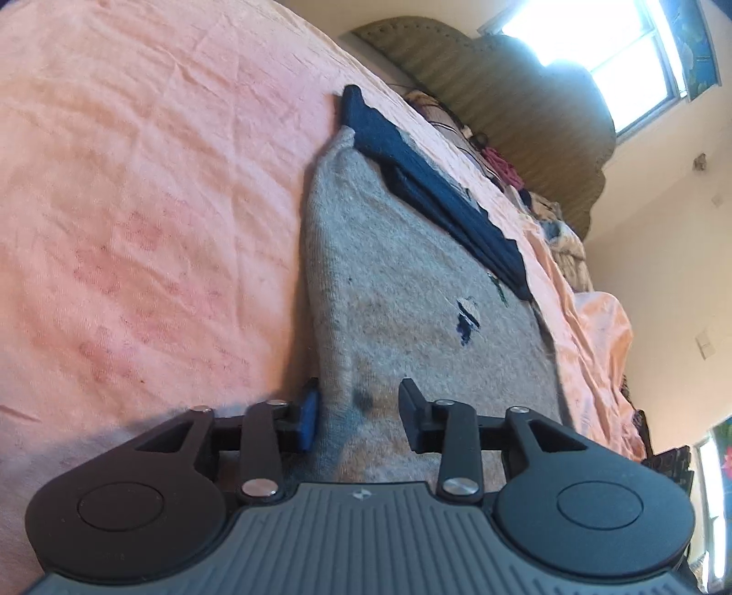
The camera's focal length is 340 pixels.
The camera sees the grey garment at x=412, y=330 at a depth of 0.233 m.
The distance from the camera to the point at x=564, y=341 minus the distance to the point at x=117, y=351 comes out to 0.475 m.
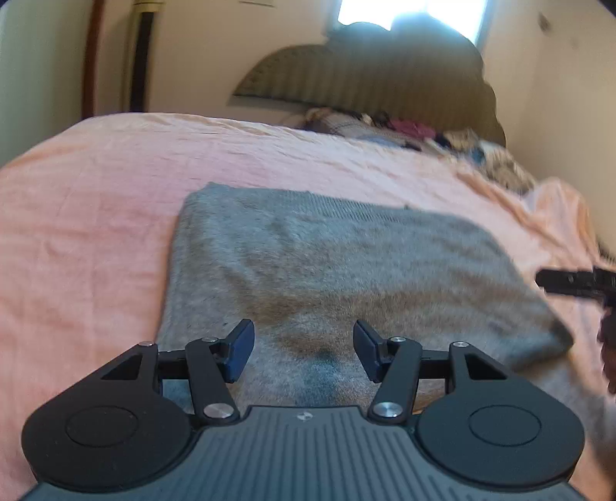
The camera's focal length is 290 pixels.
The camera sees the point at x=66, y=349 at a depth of 0.125 m.
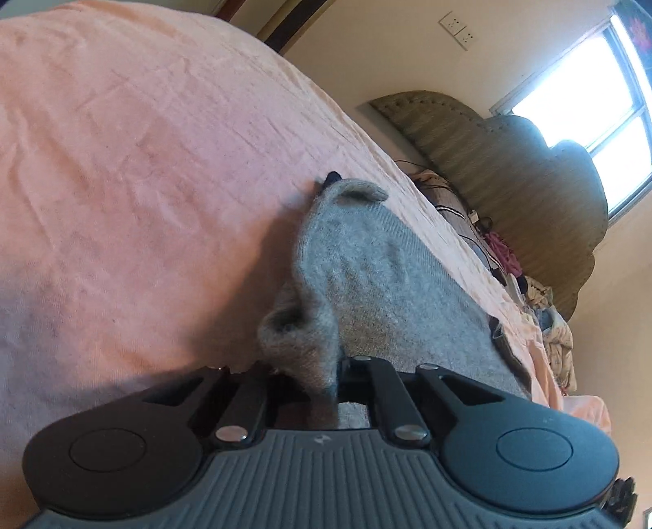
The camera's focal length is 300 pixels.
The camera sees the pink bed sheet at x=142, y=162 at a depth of 0.132 m.
